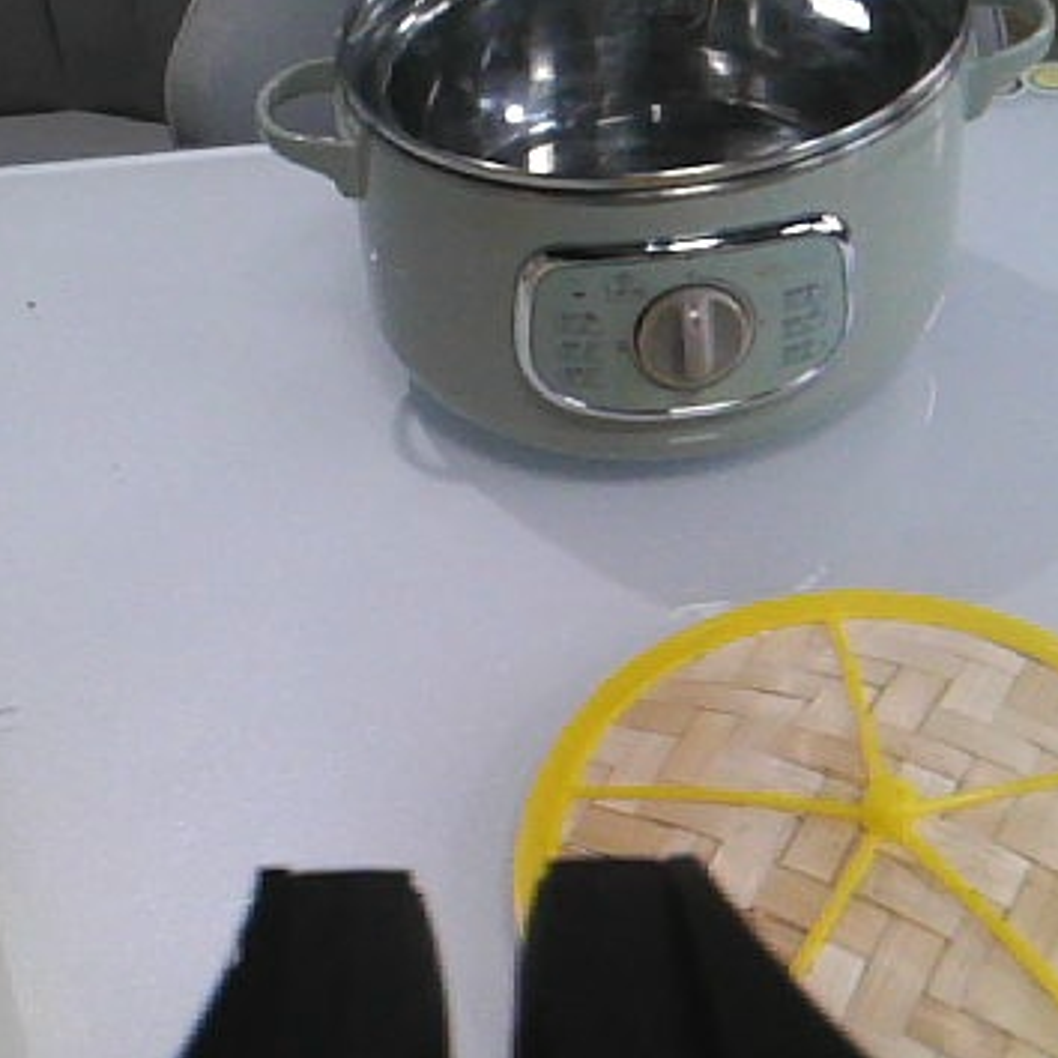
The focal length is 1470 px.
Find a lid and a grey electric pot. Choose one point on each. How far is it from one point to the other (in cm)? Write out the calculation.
Lid: pixel (488, 1), depth ≈ 58.9 cm
Grey electric pot: pixel (748, 276), depth ≈ 50.9 cm
Gap in the image plane ≈ 15.3 cm
Depth gap = 58.9 - 50.9 = 8.0 cm
Distance = √(gap in the image plane² + depth gap²) = √(15.3² + 8.0²) = 17.3 cm
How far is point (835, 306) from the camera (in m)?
0.53
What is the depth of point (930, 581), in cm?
54.7
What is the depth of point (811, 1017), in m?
0.09
